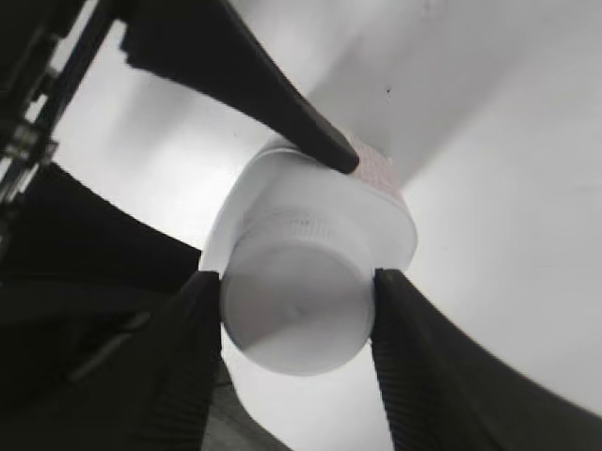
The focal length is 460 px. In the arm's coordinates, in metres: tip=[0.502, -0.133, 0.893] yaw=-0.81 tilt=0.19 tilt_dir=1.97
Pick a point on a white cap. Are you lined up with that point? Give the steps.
White cap: at (293, 329)
Spot straight below the gripper: (298, 305)
Error right in the picture ~ 0.000 m
Error up in the picture ~ -0.001 m
Picture right, in the arm's axes = (cos(yaw), sin(yaw)) = (cos(-0.81), sin(-0.81)) = (0.689, -0.724)
Picture up, in the arm's axes = (-sin(yaw), cos(yaw)) = (0.724, 0.689)
Move = error right * picture right + error up * picture up = 0.000 * (0.689, -0.724) + (-0.001) * (0.724, 0.689) = (-0.001, -0.001) m
Target = tip + move = (0.502, -0.133) + (-0.001, -0.001) = (0.501, -0.134) m
Distance to move = sqrt((-0.001)**2 + (-0.001)**2) = 0.001 m
Lined up (within 0.02 m)? 0.001 < 0.02, so yes
